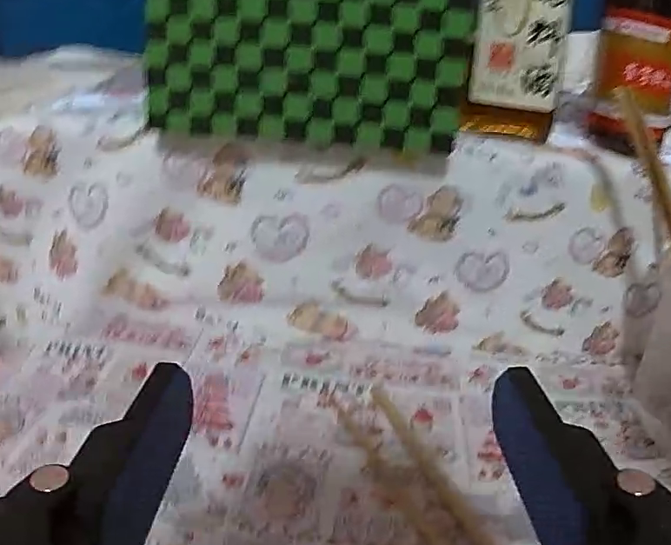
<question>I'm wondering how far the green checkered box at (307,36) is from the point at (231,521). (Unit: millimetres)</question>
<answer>239</answer>
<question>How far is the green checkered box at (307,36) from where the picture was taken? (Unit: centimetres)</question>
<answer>25.1</answer>
